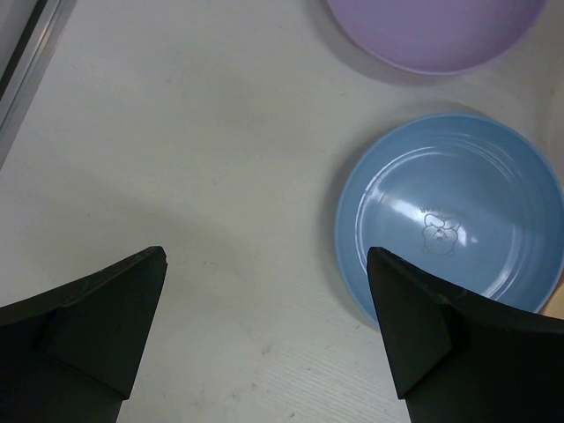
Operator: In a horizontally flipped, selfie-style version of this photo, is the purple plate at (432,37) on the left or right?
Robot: left
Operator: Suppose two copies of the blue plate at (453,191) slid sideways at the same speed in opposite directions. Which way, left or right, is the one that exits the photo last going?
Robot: left
